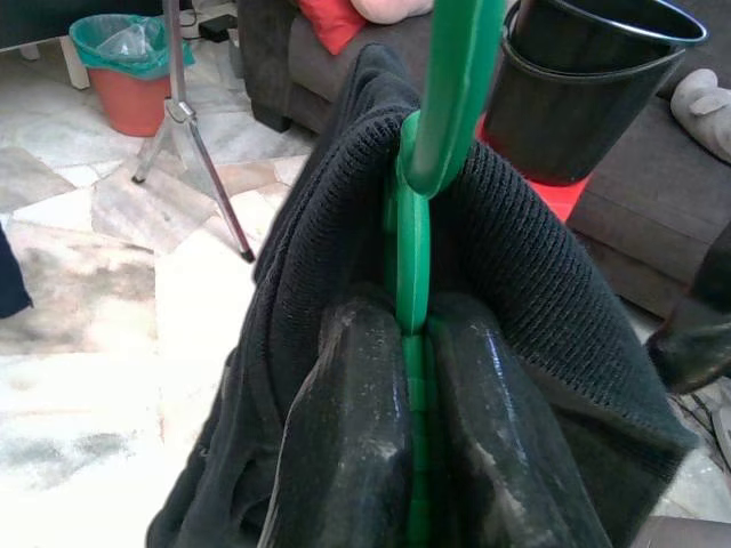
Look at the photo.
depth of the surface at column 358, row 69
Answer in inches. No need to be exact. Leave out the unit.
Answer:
6
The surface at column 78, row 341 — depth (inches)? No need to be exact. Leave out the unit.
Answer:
36
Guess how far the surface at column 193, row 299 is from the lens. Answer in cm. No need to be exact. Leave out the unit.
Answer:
103
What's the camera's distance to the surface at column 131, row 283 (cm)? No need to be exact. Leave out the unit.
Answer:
102
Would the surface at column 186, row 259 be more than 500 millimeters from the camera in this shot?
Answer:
yes
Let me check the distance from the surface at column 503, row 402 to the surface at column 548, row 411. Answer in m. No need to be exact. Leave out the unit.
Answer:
0.01
